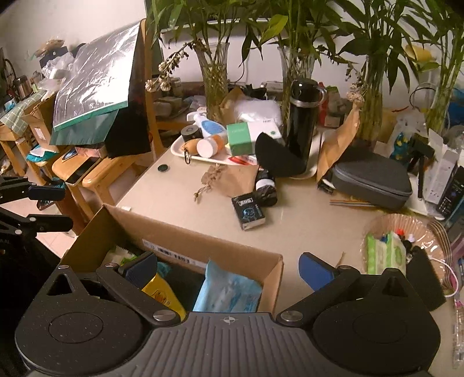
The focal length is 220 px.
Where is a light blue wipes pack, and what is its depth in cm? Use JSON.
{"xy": [224, 292], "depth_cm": 20.7}
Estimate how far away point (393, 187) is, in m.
0.38
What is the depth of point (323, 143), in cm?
52.1
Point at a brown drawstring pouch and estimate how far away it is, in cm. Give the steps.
Pixel: (232, 181)
Edges: (202, 183), (255, 177)
Size in pixels = √((255 - 202)² + (183 - 177)²) = 53 px
Actual size ≈ 13.2 cm
Distance from the camera = focal length × actual size / size in pixels = 220 × 13.2 / 53 = 54.8 cm
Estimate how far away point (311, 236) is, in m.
0.42
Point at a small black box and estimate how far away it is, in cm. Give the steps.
Pixel: (250, 215)
Edges: (237, 214), (259, 206)
Size in pixels = √((259 - 237)² + (214 - 206)²) = 23 px
Actual size ≈ 4.8 cm
Distance from the camera = focal length × actual size / size in pixels = 220 × 4.8 / 23 = 45.9 cm
